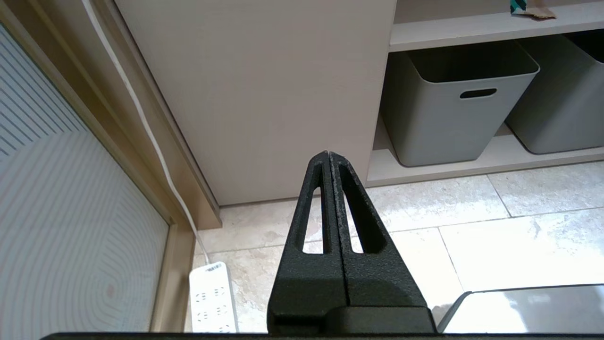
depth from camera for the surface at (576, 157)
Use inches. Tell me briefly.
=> About 34.3 inches from the camera.
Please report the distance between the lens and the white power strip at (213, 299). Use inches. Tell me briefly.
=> The depth is 27.9 inches.
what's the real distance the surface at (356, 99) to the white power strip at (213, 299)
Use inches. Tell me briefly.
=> Around 21.6 inches, point to point.
